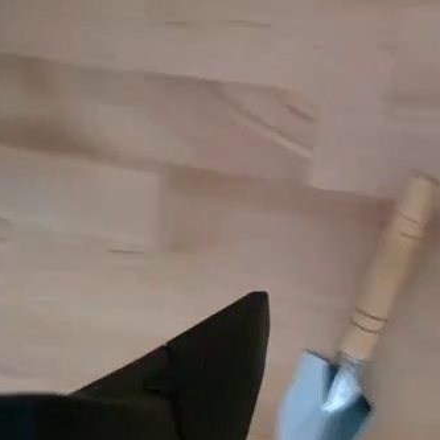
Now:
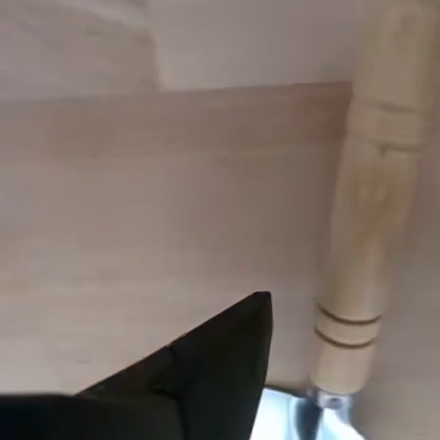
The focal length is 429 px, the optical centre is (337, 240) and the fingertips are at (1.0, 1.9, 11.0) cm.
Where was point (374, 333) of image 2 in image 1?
[381, 327]
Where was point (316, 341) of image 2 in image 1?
[349, 324]
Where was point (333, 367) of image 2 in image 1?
[355, 340]
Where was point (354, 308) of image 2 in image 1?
[374, 310]
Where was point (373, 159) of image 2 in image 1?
[396, 238]
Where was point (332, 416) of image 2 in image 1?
[345, 374]
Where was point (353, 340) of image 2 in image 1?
[369, 327]
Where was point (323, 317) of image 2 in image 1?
[355, 312]
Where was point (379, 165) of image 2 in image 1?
[398, 242]
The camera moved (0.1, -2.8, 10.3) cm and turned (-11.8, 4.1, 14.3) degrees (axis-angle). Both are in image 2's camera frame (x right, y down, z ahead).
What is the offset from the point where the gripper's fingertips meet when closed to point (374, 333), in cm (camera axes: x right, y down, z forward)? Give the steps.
Same point in image 1: (381, 327)
Lens distortion: small
Without the rotation = (381, 327) rotated by (11.8, -4.1, -14.3) degrees = (359, 229)
Disparity in y = 229 - 333 = -104 px
Pixels from centre = 229 - 240 = -11 px
Depth = (focal length · move down - pixels from centre · move ahead) / disparity = (429 · (-2.8) - (-11) · 10.3) / (-104) = (-1201.2 - (-113.3)) / (-104) = -1087.9 / (-104) = 10.5 cm
Right of the camera = (x - centre x) · depth / focal length = (374 - 337) · 10.5 / 429 = 0.9 cm
Down from the camera = (y - centre y) · depth / focal length = (333 - 240) · 10.5 / 429 = 2.3 cm
Offset = (right, down, depth) - fingertips = (0.9, 2.3, 10.5) - (1.0, 1.9, 11.0) = (-0.1, 0.4, -0.5) cm
Would the fingertips close on that exact spot? yes
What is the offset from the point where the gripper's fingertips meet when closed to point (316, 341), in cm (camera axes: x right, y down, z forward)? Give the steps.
Same point in image 1: (349, 324)
Lens distortion: small
Without the rotation = (349, 324) rotated by (11.8, -4.1, -14.3) degrees = (328, 234)
Disparity in y = 234 - 341 = -107 px
Pixels from centre = 234 - 240 = -6 px
Depth = (focal length · move down - pixels from centre · move ahead) / disparity = (429 · (-2.8) - (-6) · 10.3) / (-107) = (-1201.2 - (-61.8)) / (-107) = -1139.4 / (-107) = 10.6 cm
Right of the camera = (x - centre x) · depth / focal length = (316 - 337) · 10.6 / 429 = -0.5 cm
Down from the camera = (y - centre y) · depth / focal length = (341 - 240) · 10.6 / 429 = 2.5 cm
Offset = (right, down, depth) - fingertips = (-0.5, 2.5, 10.6) - (1.0, 1.9, 11.0) = (-1.5, 0.6, -0.4) cm
Would the fingertips close on that exact spot? yes
